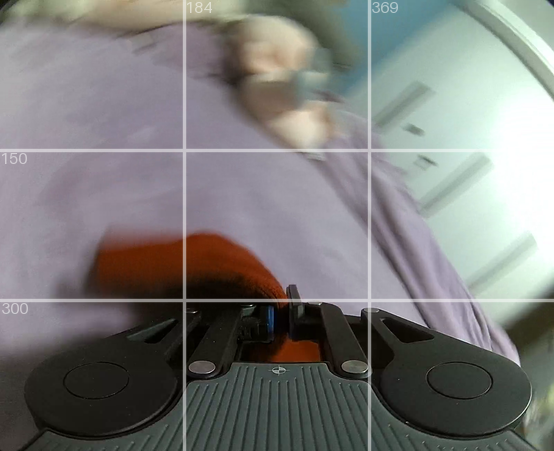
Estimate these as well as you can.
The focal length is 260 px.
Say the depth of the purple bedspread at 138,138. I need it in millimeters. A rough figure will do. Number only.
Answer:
243
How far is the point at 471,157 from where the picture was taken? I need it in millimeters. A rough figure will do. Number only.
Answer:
1651
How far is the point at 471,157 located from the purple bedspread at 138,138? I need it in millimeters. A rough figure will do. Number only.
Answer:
2295
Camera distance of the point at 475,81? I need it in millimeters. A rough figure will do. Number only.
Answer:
1480
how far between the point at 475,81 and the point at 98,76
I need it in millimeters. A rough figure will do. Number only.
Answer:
2564
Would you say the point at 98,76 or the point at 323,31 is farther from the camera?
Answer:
point at 323,31
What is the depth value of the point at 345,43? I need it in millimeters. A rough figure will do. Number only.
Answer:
1154
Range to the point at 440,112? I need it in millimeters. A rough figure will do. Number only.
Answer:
1728
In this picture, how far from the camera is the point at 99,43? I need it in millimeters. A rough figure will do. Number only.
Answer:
277
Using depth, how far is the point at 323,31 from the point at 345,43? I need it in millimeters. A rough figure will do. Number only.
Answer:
216
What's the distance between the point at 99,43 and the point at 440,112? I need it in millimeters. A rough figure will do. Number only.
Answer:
2322
